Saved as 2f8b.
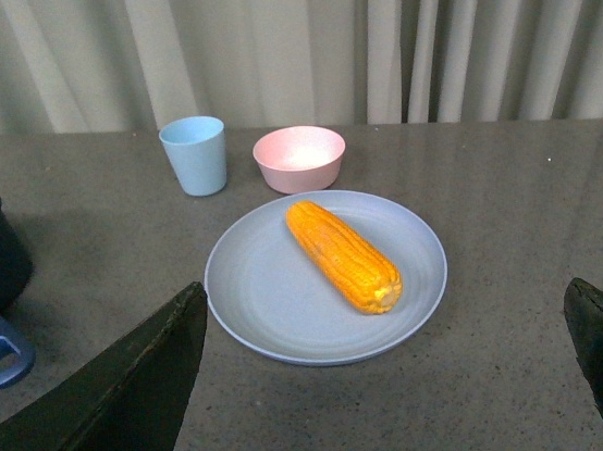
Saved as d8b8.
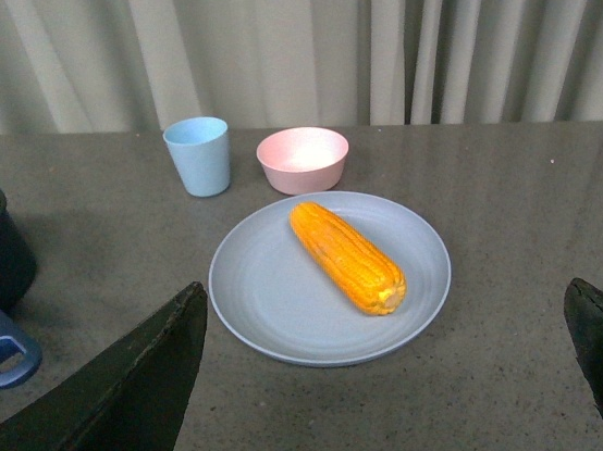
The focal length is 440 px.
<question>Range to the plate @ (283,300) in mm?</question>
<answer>399 mm</answer>
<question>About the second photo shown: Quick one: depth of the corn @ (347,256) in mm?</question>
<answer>387 mm</answer>
